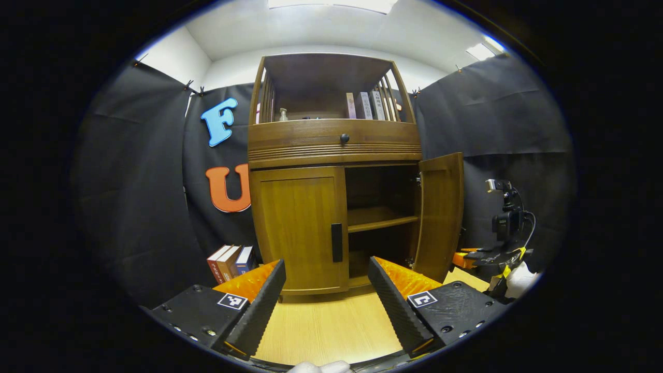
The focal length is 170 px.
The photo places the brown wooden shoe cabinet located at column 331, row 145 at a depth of 47.0 centimetres.
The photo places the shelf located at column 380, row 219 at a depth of 57.4 centimetres.
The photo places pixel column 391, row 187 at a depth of 76.7 centimetres.
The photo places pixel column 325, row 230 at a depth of 49.0 centimetres.
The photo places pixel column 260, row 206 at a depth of 45.6 centimetres.
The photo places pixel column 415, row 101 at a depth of 117.5 centimetres.
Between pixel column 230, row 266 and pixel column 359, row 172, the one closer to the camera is pixel column 230, row 266.
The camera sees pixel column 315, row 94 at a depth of 82.3 centimetres.
